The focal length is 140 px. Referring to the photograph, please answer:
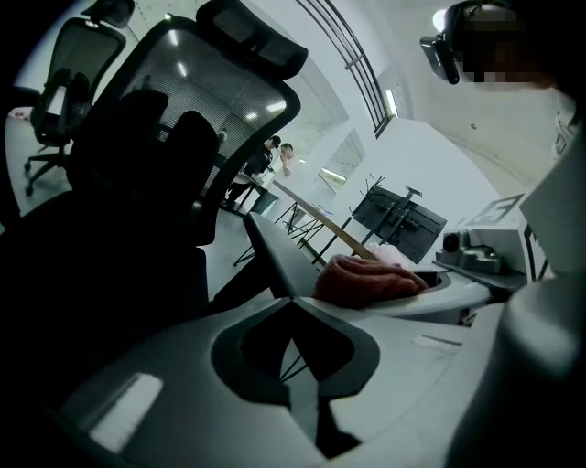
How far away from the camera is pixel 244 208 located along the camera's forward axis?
2240 mm

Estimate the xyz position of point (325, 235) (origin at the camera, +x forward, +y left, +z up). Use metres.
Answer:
(2.626, -0.650, -0.104)

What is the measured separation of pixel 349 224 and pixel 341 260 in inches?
84.56

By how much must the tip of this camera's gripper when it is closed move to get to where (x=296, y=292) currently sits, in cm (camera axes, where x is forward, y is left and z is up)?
(2.9, 0.3, -1.3)

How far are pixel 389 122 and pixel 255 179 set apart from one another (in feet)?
10.682

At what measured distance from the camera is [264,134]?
336 mm

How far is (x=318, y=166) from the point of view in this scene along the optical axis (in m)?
2.114

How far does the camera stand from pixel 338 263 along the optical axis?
88 millimetres

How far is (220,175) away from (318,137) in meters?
4.090

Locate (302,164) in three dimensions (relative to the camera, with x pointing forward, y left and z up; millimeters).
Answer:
(2103, -172, 1054)

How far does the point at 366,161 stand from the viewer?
2.427 metres

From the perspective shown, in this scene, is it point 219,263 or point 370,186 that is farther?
point 370,186

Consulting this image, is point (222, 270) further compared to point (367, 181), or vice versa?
point (367, 181)

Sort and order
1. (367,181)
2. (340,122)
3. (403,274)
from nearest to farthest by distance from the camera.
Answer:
(403,274) < (340,122) < (367,181)

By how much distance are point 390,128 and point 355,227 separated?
2.503 m

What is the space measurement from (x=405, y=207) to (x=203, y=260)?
210.9cm

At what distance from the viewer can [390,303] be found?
7.1cm

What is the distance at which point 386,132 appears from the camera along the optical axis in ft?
7.424

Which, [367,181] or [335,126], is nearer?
[335,126]

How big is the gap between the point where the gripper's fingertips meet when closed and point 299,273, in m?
0.056

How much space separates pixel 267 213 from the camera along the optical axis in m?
2.312

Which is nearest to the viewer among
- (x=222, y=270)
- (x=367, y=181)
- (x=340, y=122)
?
(x=222, y=270)

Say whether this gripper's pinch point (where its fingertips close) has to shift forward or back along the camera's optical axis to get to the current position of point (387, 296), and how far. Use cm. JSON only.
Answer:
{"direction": "back", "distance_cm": 3.8}

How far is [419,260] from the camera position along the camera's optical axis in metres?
1.239

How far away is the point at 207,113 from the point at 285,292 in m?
0.410

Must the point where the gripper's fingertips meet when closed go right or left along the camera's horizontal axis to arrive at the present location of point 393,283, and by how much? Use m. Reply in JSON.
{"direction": "right", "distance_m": 0.055}

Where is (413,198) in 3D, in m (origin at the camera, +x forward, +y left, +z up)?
(1.551, -1.709, 0.441)
